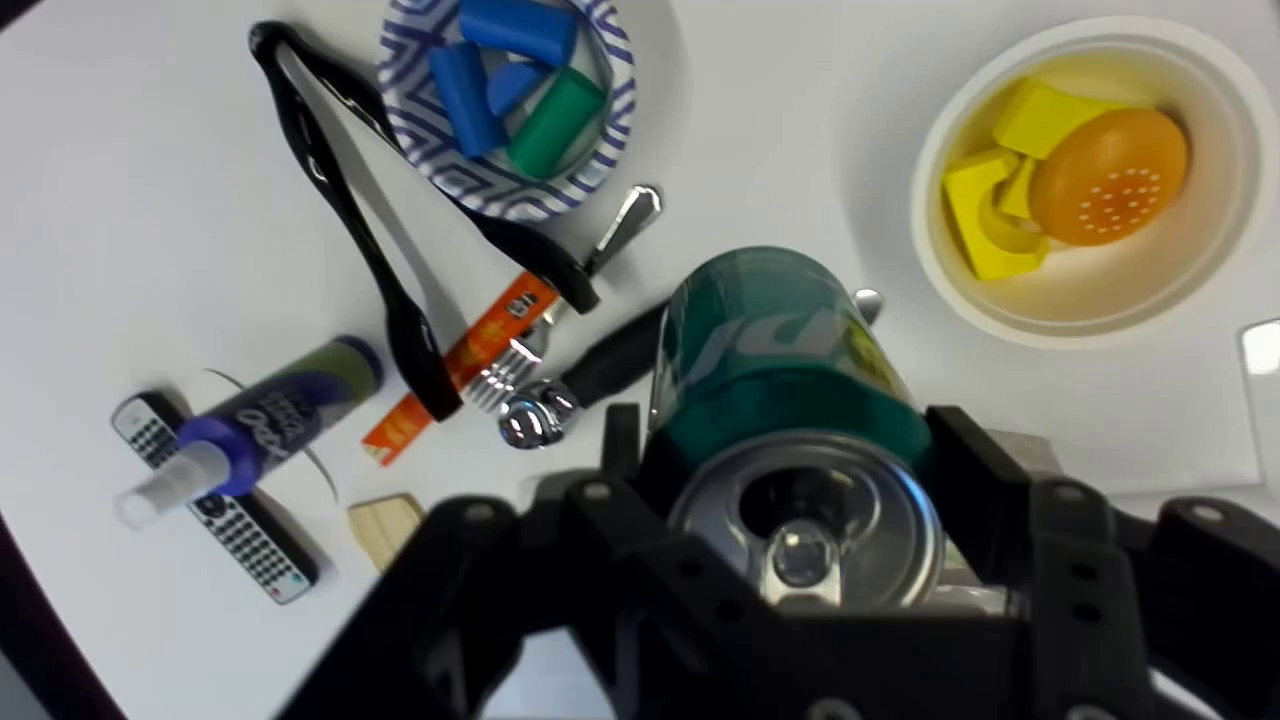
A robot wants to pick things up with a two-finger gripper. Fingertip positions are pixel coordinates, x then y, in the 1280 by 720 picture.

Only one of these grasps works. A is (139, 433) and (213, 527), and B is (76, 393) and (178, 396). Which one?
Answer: A

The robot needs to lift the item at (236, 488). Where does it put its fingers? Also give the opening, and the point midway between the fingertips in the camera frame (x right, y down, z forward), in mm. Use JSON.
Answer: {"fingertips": [[136, 440], [229, 512]], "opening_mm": 62, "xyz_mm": [-249, 61, 395]}

